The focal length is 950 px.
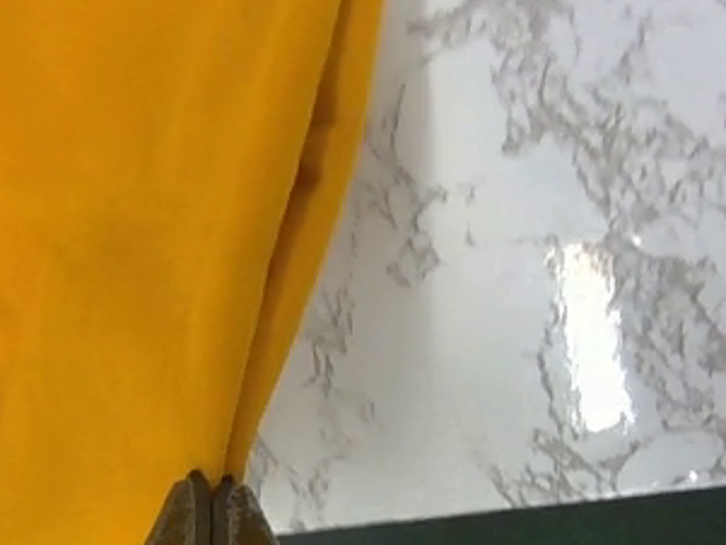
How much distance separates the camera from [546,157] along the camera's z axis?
0.726 ft

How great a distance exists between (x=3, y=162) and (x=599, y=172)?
13.8 centimetres

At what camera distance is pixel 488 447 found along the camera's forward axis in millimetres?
222

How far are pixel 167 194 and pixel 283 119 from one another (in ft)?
0.104

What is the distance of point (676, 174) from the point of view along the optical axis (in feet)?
0.719

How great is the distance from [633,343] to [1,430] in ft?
0.479

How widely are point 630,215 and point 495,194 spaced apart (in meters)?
0.029

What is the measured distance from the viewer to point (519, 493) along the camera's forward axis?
0.222 m

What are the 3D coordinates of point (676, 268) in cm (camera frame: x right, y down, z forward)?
(6.8, 0.0, 21.9)

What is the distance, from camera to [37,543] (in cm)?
20.5

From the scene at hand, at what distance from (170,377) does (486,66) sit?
99mm

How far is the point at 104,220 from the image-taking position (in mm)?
216

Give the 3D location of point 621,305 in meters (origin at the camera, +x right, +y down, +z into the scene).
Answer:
(0.056, 0.008, 0.220)

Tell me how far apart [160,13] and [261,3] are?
0.083 feet

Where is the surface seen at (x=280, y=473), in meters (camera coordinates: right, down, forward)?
(-0.020, 0.049, 0.226)

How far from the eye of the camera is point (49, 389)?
0.212 meters

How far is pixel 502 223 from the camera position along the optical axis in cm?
22.2

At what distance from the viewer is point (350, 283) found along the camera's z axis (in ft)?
0.737

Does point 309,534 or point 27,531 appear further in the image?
point 309,534
